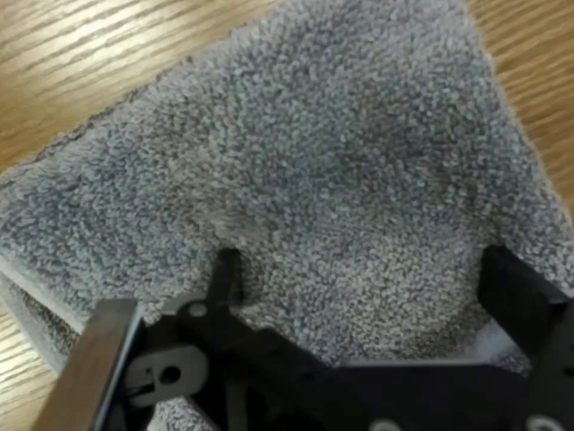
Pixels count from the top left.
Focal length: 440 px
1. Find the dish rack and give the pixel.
No dish rack in view.
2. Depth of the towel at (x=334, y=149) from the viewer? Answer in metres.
0.153
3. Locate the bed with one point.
Bed not visible.
